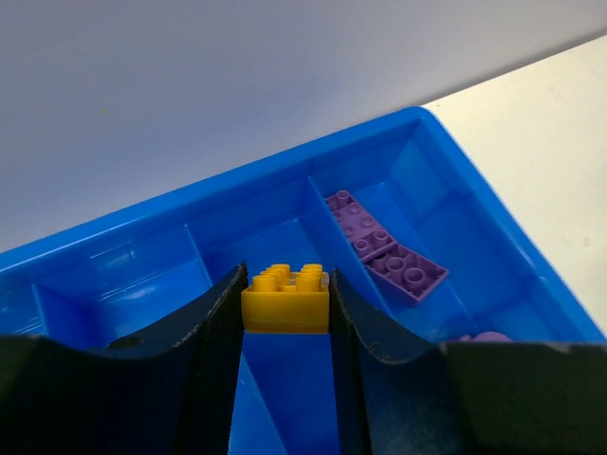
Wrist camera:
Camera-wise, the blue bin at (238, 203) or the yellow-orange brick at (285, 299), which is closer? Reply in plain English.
the yellow-orange brick
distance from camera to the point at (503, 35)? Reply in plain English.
13.3 inches, roughly.
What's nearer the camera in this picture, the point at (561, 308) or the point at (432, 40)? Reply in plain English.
That would be the point at (561, 308).
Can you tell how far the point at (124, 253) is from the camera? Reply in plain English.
It's roughly 8.2 inches from the lens.
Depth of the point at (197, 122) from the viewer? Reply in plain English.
About 9.3 inches.
